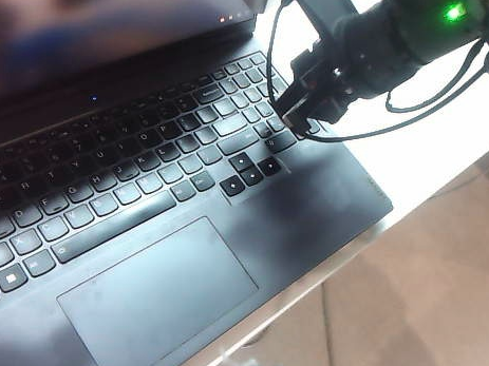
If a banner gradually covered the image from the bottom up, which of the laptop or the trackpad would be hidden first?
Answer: The trackpad
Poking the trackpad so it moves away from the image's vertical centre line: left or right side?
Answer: Right
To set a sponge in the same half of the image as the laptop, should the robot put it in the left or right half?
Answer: Left
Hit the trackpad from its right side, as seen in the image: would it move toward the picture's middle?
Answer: No
